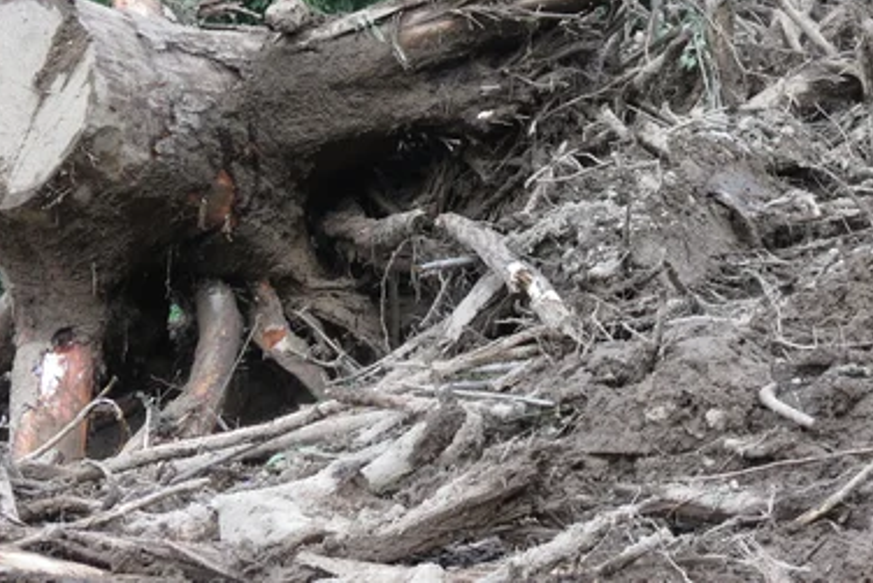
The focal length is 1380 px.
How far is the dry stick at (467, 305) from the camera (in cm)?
405.1
